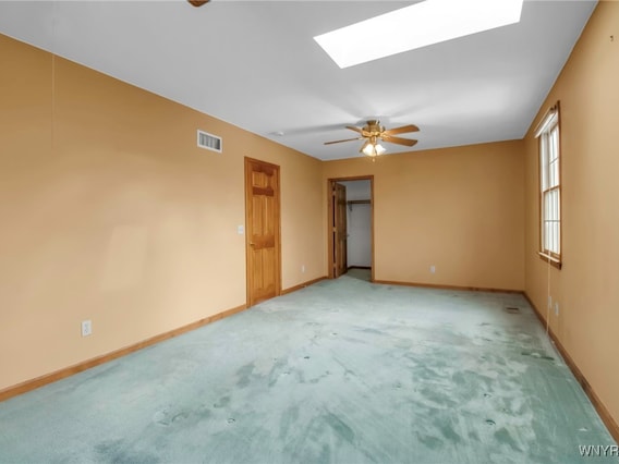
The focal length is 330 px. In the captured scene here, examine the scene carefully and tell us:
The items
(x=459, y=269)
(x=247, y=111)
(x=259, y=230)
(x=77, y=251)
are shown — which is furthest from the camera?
(x=459, y=269)

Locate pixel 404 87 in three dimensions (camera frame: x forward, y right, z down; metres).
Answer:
(3.27, 0.92, -1.40)

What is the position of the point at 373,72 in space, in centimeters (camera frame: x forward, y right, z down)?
(292, 55, -139)

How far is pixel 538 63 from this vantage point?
2.84m

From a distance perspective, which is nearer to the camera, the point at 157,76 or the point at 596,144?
the point at 596,144

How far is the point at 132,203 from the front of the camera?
307cm

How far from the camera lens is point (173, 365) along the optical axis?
2762mm

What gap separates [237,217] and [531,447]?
369 cm

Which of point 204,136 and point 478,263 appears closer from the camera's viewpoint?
point 204,136

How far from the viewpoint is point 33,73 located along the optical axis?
2.37 m

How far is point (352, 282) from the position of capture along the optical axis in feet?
21.6

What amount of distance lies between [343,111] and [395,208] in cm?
290

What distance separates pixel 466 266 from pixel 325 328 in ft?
10.9

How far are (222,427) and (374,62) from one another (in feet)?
9.39

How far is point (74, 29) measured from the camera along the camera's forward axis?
7.23ft

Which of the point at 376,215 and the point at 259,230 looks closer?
the point at 259,230

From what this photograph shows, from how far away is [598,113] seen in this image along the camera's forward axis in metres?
2.14

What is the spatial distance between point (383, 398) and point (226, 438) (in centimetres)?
106

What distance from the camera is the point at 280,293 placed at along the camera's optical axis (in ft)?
17.8

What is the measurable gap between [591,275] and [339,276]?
204 inches

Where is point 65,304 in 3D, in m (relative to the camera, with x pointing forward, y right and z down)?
(2.54, -1.93, 0.57)

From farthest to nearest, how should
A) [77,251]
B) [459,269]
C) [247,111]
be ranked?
[459,269]
[247,111]
[77,251]

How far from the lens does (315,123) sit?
14.3 feet
